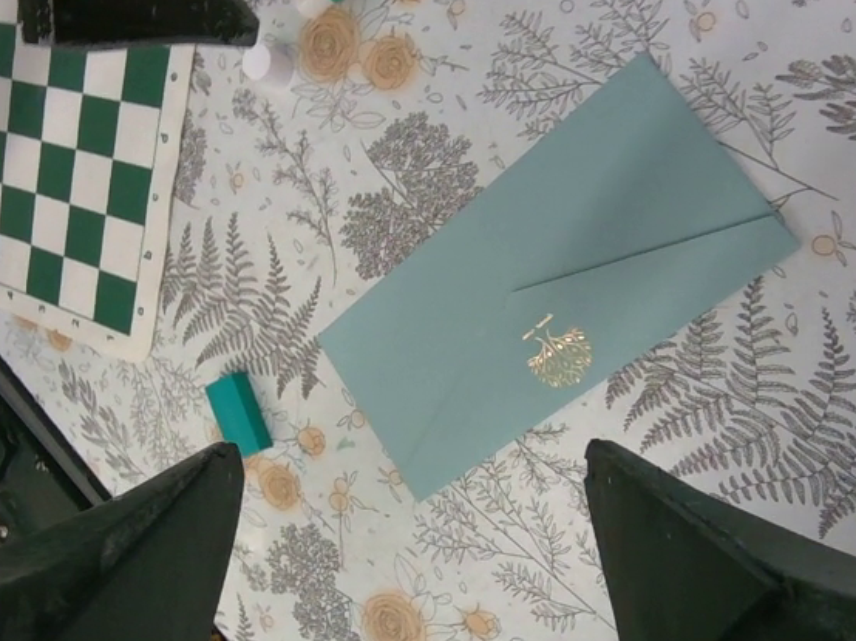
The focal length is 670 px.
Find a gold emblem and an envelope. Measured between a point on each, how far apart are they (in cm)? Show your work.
Gold emblem: at (561, 362), depth ≈ 32.5 cm
Envelope: at (620, 230), depth ≈ 30.7 cm
Offset across the image ≈ 6.4 cm
Depth offset = 32.5 - 30.7 = 1.8 cm
Total distance = √(offset across the image² + depth offset²) = √(6.4² + 1.8²) = 6.6 cm
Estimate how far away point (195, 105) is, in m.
0.407
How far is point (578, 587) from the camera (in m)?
0.334
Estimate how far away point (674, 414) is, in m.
0.306
